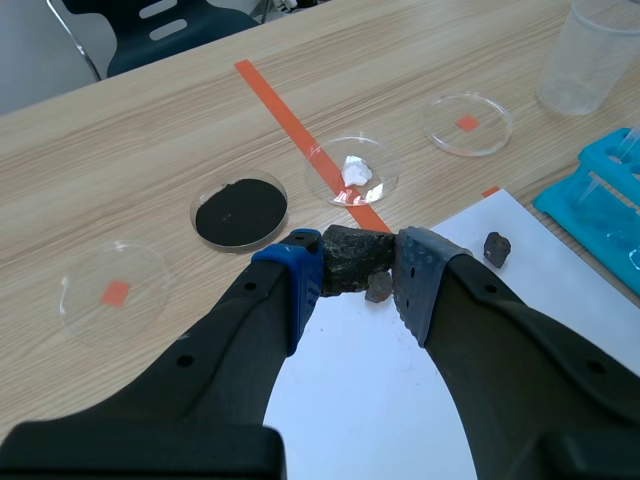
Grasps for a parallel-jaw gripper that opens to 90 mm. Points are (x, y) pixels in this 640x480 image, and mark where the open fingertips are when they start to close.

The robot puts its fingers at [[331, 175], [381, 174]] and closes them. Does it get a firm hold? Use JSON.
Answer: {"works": true}

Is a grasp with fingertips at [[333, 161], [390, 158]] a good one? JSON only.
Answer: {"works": false, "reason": "slips"}

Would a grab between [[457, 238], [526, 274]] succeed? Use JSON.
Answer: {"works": true}

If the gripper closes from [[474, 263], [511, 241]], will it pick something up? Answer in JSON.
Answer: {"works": true}

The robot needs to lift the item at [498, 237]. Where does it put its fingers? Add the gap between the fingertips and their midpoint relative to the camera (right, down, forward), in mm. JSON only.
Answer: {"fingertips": [[468, 240], [516, 267]], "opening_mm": 43, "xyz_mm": [138, 5, 320]}

